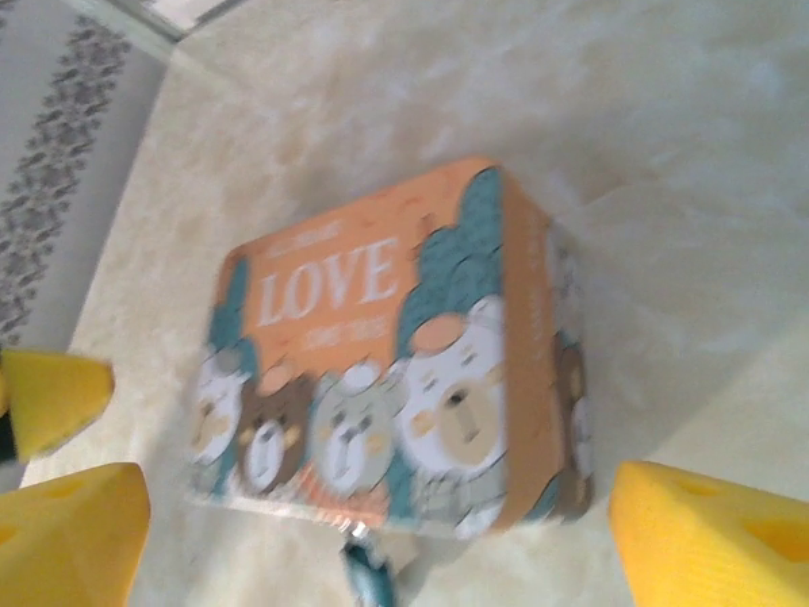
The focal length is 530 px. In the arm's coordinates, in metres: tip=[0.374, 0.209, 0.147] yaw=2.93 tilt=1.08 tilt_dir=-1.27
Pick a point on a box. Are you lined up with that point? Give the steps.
Box: pixel (393, 371)
Going straight down, the gripper lands at: (643, 507)
Gap right in the image ≈ -0.054 m
Gap up in the image ≈ 0.045 m
Image right, in the arm's axes = (cos(yaw), sin(yaw)) = (cos(2.93), sin(2.93)) = (-0.978, 0.210)
Image up, in the arm's axes = (-sin(yaw), cos(yaw)) = (-0.210, -0.978)
Move = gap right × image right + gap up × image up = -0.054 × (-0.978, 0.210) + 0.045 × (-0.210, -0.978) = (0.043, -0.055) m
Target = tip + move = (0.374, 0.209) + (0.043, -0.055) = (0.417, 0.154) m
Distance to move = √(0.043² + (-0.055)²) = 0.070 m
Lined up (within 0.02 m)? 0.070 ≥ 0.02, so no
